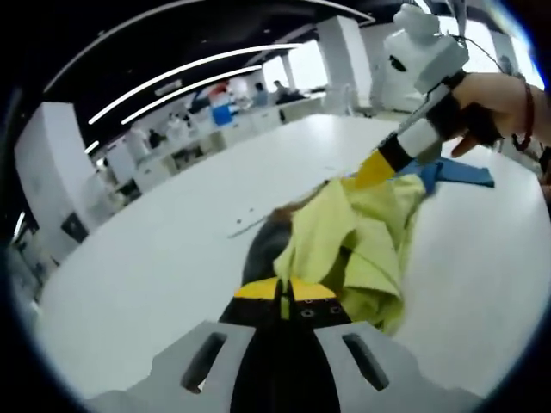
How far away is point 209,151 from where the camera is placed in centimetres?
399.1

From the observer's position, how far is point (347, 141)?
0.517 m

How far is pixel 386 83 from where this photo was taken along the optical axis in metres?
3.136

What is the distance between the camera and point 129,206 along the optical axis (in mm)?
622

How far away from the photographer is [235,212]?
350 mm

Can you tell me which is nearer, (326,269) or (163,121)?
(326,269)

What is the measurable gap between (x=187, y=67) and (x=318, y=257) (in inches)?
208.29

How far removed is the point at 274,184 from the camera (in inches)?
15.81

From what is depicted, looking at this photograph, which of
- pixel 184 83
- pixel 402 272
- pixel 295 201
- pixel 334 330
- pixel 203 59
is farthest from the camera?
pixel 184 83

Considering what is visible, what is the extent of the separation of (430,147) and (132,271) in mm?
499

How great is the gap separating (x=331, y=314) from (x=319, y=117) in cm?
100.0

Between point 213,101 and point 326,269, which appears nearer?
point 326,269

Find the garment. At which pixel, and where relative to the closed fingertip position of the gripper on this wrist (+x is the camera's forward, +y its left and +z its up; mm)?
(353, 245), offset (13, -60, 16)

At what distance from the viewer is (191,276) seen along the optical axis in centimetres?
23.8

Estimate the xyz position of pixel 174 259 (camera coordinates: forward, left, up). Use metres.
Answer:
(0.277, 0.194, -0.102)

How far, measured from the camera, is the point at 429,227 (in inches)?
7.70

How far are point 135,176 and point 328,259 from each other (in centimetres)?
215.7

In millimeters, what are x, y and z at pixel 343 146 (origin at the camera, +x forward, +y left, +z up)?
(489, -177, 161)
